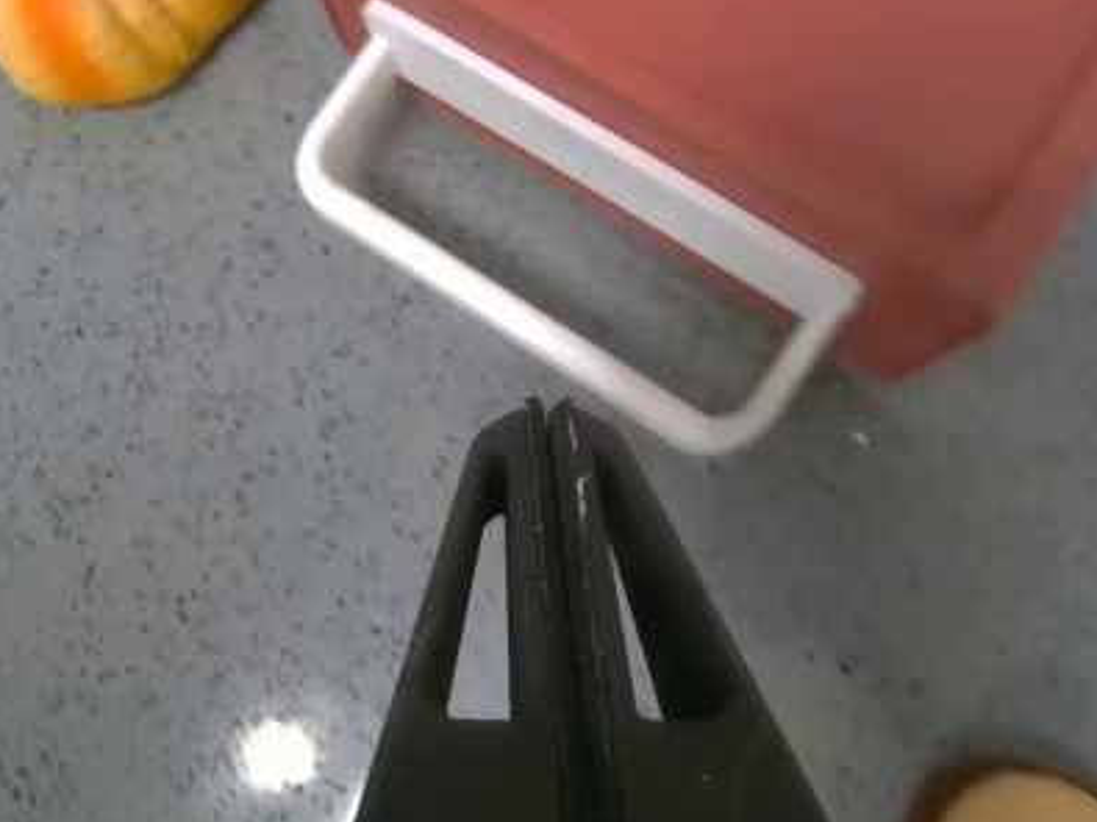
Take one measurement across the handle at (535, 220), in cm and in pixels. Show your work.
True size ≈ 14.8 cm
Edges: (330, 95), (799, 382)
Size in pixels = √((799 − 330)² + (382 − 95)²) = 550 px
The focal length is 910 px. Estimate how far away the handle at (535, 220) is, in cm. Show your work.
Depth = focal length × true size ÷ size in pixels = 910 × 14.8 ÷ 550 = 24.5 cm
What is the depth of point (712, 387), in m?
0.27
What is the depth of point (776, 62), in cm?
20.7
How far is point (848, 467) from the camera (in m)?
0.27
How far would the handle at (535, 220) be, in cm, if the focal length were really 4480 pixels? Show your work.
Depth = focal length × true size ÷ size in pixels = 4480 × 14.8 ÷ 550 = 120.6 cm
